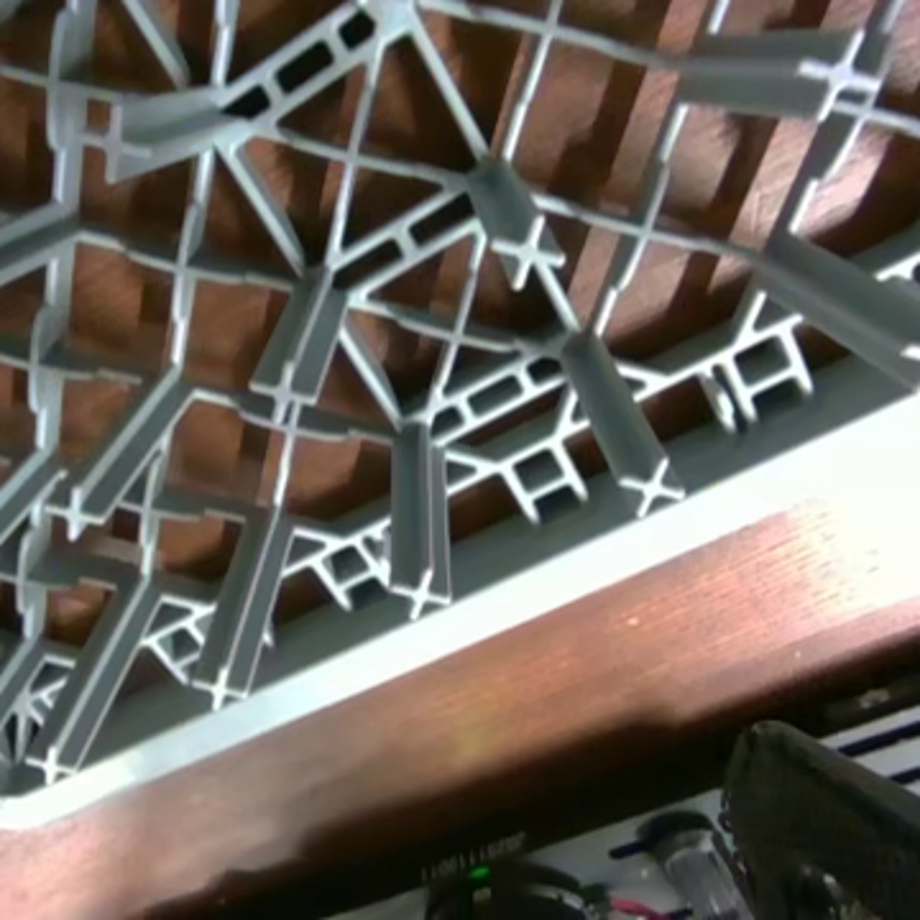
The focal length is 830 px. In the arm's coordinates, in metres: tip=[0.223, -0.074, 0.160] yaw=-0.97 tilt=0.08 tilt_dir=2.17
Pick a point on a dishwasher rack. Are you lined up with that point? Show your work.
Dishwasher rack: at (399, 512)
Spot straight below the gripper: (387, 348)
Error right in the image ~ 0.005 m
Error up in the image ~ -0.026 m
Image right, in the arm's axes = (cos(yaw), sin(yaw)) = (cos(-0.97), sin(-0.97)) = (0.565, -0.825)
Image up, in the arm's axes = (-sin(yaw), cos(yaw)) = (0.825, 0.565)
Move = error right * image right + error up * image up = 0.005 * (0.565, -0.825) + (-0.026) * (0.825, 0.565) = (-0.019, -0.019) m
Target = tip + move = (0.223, -0.074) + (-0.019, -0.019) = (0.204, -0.093) m
Distance to move = sqrt((-0.019)**2 + (-0.019)**2) = 0.027 m
Lined up (within 0.02 m)? 0.027 >= 0.02, so no
